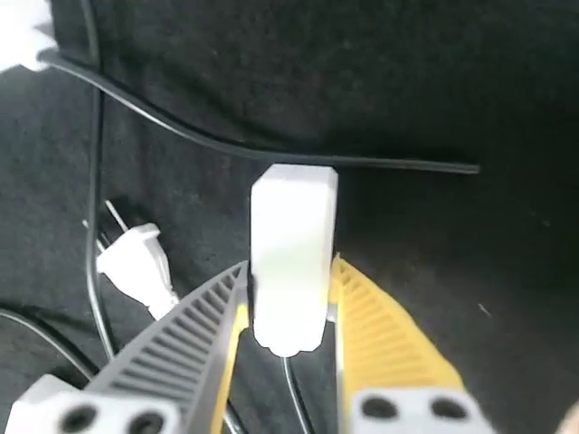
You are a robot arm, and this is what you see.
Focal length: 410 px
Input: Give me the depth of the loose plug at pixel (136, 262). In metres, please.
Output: 0.144 m
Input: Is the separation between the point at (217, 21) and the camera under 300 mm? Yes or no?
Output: Yes
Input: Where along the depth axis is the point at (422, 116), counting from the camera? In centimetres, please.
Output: 12.1 cm
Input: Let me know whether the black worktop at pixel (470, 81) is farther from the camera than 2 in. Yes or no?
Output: Yes
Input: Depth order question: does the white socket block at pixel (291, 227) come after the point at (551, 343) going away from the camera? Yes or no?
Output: No
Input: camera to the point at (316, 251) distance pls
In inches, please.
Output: 4.3 in
